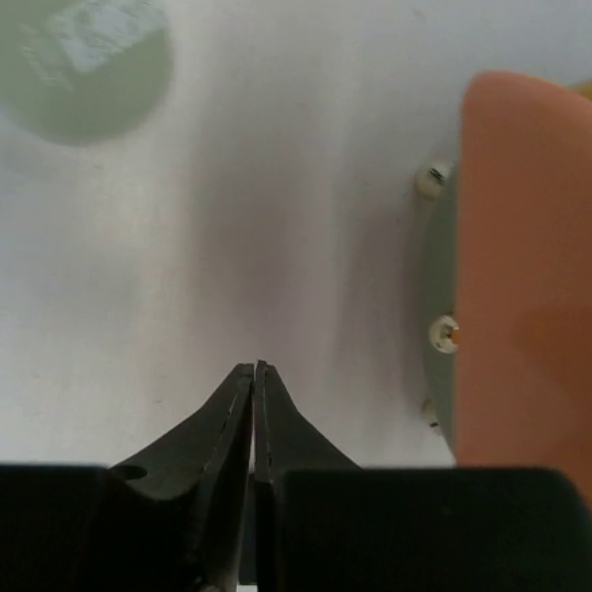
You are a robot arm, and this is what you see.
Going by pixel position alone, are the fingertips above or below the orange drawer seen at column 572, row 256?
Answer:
In the 2D image, the fingertips are below the orange drawer seen at column 572, row 256.
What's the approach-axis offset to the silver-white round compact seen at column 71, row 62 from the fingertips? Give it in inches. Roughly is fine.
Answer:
Something like 5 in.
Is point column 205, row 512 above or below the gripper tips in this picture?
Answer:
Point column 205, row 512 appears below the gripper tips in the picture.
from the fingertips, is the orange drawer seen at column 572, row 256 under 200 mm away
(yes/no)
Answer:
yes
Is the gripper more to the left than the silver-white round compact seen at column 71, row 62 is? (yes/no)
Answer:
no
